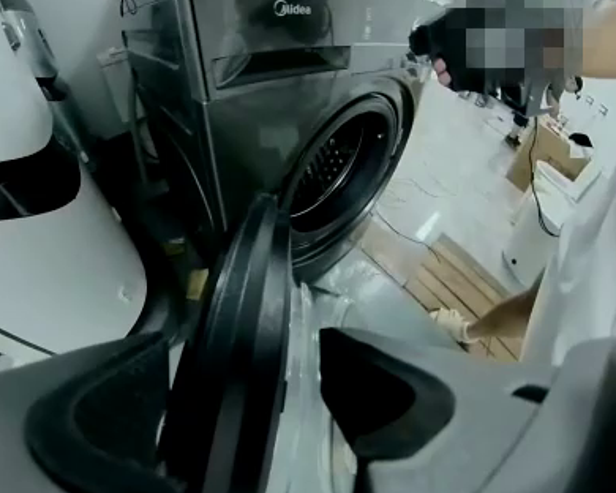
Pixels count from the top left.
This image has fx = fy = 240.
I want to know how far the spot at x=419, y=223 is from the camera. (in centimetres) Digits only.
143.6
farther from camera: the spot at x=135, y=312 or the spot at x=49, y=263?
spot at x=135, y=312
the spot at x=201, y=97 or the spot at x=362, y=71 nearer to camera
spot at x=201, y=97
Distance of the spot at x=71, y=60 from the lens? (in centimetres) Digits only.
57.7
